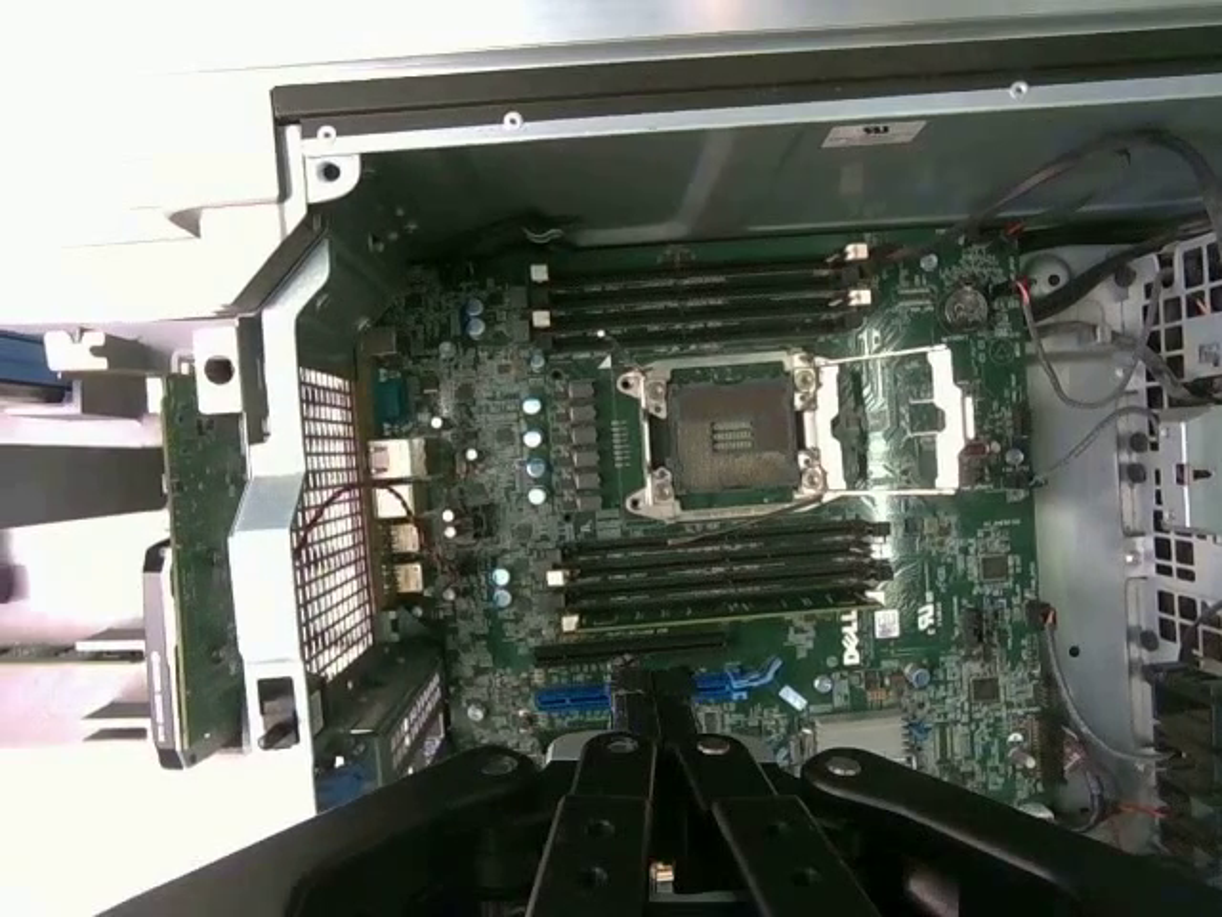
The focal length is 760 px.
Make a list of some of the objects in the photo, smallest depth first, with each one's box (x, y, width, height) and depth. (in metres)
- green circuit board: [151, 374, 95, 392], 0.305 m
- blue expansion slot: [535, 672, 212, 42], 0.352 m
- green circuit board: [372, 237, 671, 565], 0.359 m
- gray cable: [1058, 726, 49, 107], 0.362 m

